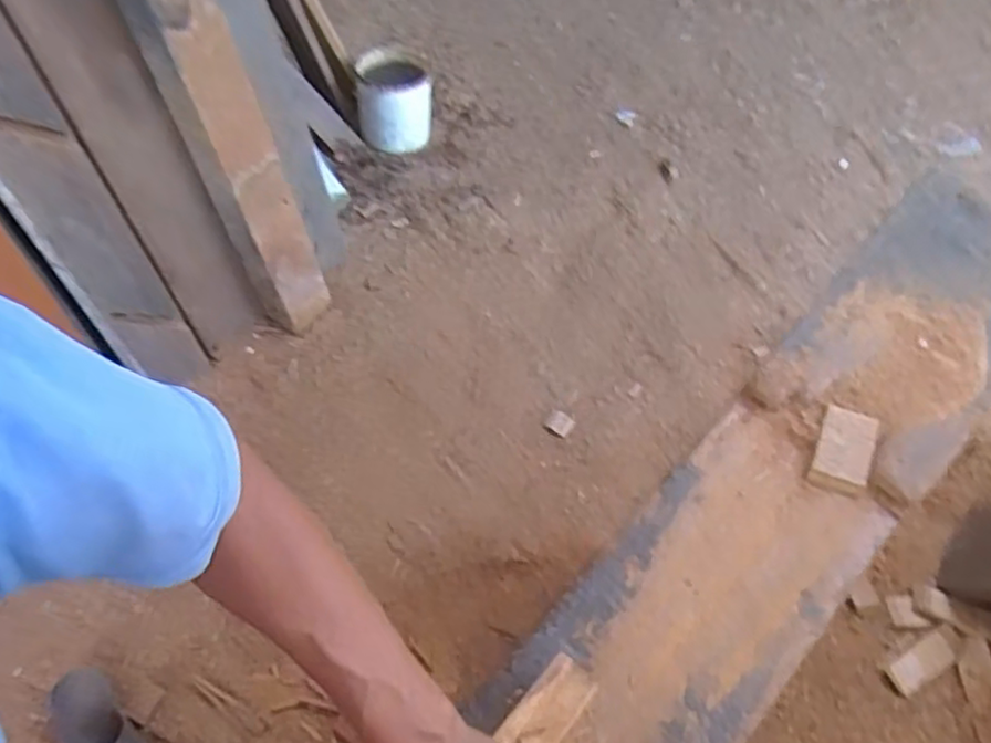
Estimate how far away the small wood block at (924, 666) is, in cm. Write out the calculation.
Endpoints: (892, 685), (956, 636)
Real size ≈ 12.4 cm
Apparent size = sqrt((956 - 892)^2 + (685 - 636)^2) = 81 px
Focal length ≈ 770 px
Distance = focal length * real size / apparent size = 770 * 12.4 / 81 = 117.9 cm
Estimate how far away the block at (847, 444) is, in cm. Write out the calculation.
Endpoints: (855, 411), (832, 489)
Real size ≈ 7.5 cm
Apparent size = sqrt((855 - 832)^2 + (489 - 411)^2) = 81 px
Distance = focal length * real size / apparent size = 770 * 7.5 / 81 = 71.3 cm
